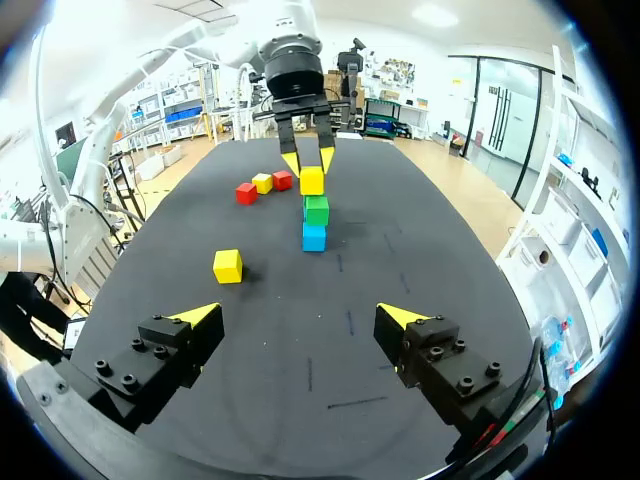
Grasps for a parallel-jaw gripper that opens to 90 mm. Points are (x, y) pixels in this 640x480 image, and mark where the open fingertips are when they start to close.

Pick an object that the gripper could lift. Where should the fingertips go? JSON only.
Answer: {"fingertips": [[234, 195], [260, 199]]}

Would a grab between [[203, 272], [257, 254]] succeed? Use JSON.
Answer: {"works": true}

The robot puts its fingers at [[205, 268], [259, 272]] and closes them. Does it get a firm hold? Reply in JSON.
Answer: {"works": true}

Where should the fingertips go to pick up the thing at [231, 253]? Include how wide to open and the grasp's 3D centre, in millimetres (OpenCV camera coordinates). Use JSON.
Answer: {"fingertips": [[212, 272], [250, 270]], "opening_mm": 52, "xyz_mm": [-97, 50, 258]}

